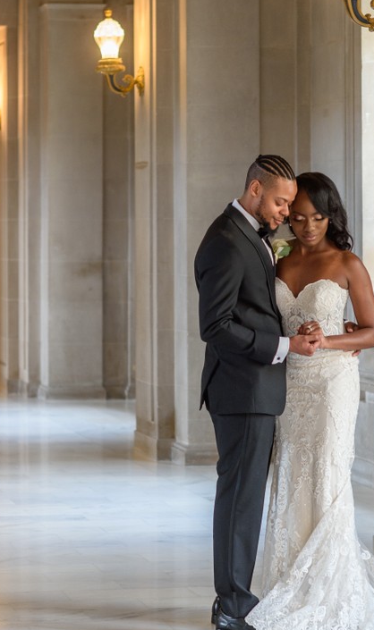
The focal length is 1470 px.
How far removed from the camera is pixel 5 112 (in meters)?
16.9

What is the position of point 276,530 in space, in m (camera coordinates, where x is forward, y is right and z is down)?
(6.15, 0.38, 0.90)

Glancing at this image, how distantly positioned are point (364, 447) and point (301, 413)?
14.3ft

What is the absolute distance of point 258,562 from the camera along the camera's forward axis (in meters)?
7.62

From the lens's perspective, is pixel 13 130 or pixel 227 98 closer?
pixel 227 98

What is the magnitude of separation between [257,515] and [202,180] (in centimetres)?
539

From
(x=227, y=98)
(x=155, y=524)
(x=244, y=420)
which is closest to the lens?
(x=244, y=420)

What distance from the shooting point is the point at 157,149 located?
1151 cm

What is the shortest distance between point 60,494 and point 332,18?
406 cm

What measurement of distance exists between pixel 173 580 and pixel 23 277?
952cm

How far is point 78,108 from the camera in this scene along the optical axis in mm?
15725

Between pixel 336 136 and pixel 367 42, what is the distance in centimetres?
80

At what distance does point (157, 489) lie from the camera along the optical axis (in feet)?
33.4

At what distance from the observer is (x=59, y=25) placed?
51.6ft

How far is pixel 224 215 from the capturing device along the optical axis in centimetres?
597

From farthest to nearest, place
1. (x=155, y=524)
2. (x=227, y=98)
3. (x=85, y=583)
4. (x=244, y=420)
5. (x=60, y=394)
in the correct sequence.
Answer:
(x=60, y=394), (x=227, y=98), (x=155, y=524), (x=85, y=583), (x=244, y=420)

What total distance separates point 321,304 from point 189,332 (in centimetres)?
521

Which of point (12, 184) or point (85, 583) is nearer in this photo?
point (85, 583)

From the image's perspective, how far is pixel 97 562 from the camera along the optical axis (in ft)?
25.6

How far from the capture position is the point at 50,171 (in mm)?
15730

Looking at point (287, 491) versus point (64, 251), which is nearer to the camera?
point (287, 491)

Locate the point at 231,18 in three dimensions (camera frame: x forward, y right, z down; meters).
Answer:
(11.15, 0.34, -2.27)

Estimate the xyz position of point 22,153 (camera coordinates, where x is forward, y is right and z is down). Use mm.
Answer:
(16415, -1832, -1808)
